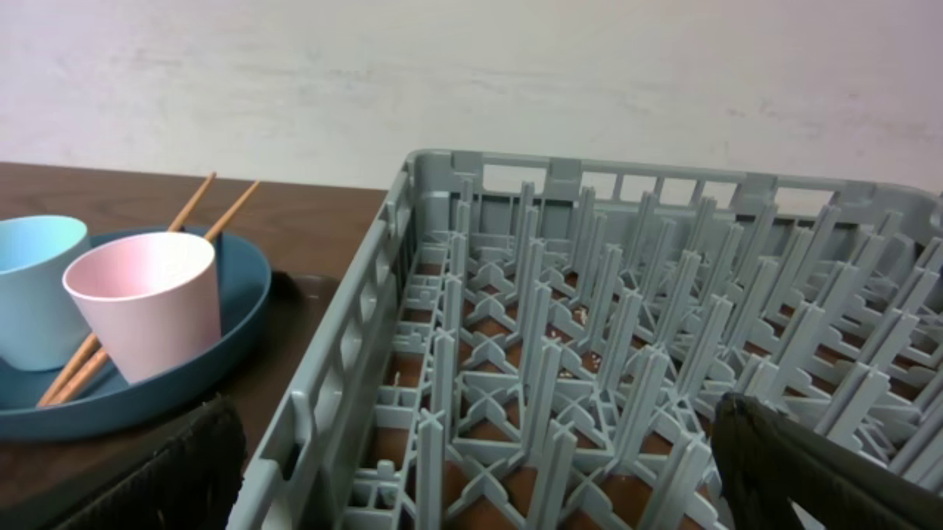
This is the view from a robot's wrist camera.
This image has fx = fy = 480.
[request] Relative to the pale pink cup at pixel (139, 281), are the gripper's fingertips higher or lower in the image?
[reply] lower
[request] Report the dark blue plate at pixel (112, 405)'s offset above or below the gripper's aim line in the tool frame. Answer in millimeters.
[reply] down by 101 mm
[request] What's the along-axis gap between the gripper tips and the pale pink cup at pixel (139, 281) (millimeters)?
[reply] around 197 mm
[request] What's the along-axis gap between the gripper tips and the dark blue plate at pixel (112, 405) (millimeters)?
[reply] around 122 mm
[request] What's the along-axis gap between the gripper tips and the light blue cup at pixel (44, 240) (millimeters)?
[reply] around 217 mm
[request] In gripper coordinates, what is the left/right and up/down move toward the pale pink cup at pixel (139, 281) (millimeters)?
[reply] left by 211 mm and down by 66 mm
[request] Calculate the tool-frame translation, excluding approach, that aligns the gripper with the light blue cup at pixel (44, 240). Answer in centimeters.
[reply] left by 28.1 cm and down by 4.6 cm
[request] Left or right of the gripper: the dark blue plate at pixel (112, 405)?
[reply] left
